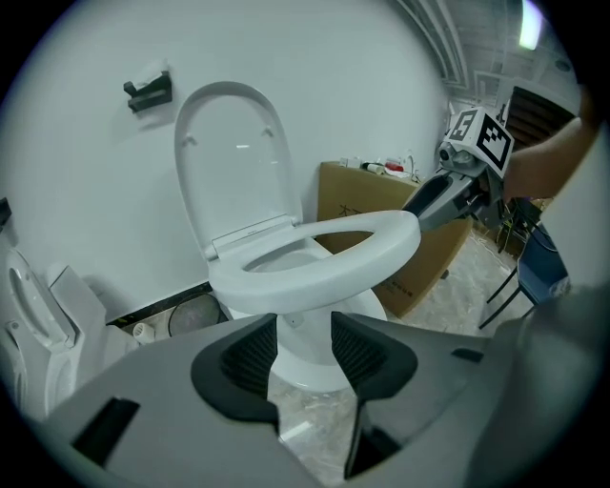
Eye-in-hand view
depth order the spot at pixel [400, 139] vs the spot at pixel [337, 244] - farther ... the spot at pixel [400, 139]
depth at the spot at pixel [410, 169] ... 1104 millimeters
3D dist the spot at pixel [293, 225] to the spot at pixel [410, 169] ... 1338 millimeters
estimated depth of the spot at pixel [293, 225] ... 589 millimeters
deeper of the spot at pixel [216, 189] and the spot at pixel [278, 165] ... the spot at pixel [278, 165]
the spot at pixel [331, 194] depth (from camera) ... 857 millimeters
